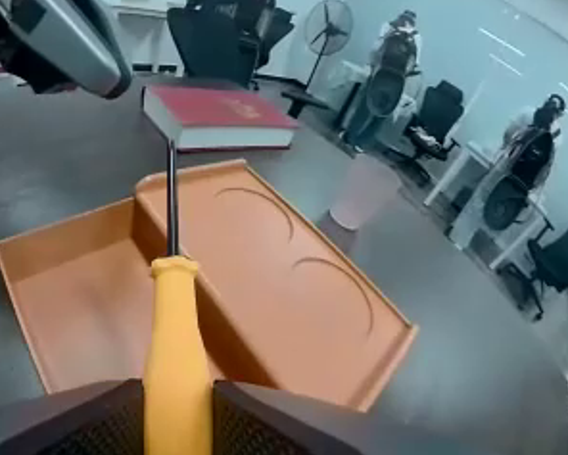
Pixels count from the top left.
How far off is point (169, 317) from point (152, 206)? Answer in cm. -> 14.5 cm.
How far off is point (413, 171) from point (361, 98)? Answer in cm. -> 108.3 cm.
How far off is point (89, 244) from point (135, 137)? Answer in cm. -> 26.5 cm.
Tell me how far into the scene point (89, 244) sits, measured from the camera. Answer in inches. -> 8.8 in.
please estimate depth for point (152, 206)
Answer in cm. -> 22.7 cm.
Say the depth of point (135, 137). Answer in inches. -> 16.6 in.
